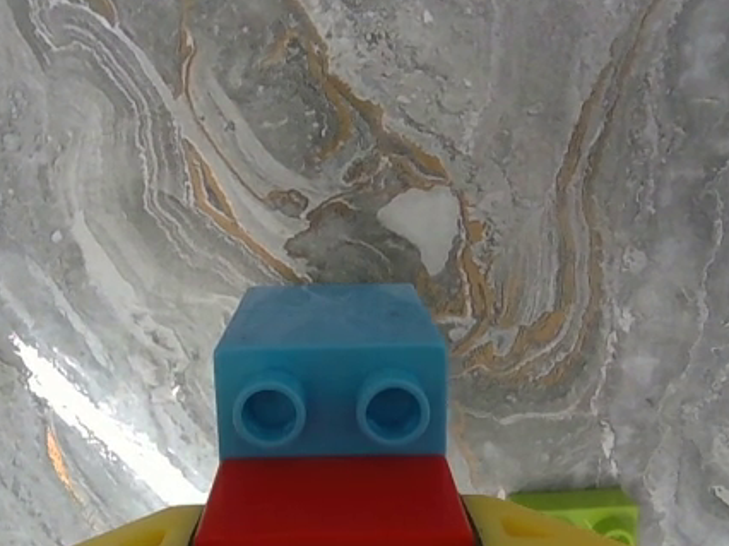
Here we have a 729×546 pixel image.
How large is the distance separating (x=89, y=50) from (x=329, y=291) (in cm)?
8.3

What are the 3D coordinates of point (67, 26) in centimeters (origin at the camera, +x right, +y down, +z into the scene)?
(-6.8, -5.6, 14.9)

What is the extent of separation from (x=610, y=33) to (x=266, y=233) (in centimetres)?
9.4

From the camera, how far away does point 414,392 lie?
8.8cm

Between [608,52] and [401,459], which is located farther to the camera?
[608,52]

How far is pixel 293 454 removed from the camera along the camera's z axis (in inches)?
3.55

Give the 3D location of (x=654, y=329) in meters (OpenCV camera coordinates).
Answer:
(0.074, 0.015, 0.175)

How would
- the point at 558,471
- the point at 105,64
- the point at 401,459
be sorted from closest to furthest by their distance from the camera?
the point at 401,459 < the point at 105,64 < the point at 558,471

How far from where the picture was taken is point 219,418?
89mm

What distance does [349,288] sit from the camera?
5.04 inches

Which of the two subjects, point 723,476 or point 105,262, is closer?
point 105,262

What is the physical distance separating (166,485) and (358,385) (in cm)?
10.6

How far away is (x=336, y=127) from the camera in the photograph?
159mm

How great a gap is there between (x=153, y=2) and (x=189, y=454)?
11.1 cm

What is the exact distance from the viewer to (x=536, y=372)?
0.175m

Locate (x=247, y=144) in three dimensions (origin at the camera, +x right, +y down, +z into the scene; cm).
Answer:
(-2.8, -3.0, 15.8)

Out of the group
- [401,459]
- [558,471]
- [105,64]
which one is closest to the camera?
[401,459]

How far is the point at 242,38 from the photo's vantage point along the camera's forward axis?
153 millimetres

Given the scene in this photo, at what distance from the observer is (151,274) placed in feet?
0.530

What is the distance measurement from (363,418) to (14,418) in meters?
0.122

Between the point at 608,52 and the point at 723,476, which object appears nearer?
the point at 608,52

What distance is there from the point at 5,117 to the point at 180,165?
0.042 metres

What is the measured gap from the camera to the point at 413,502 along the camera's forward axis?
0.081m
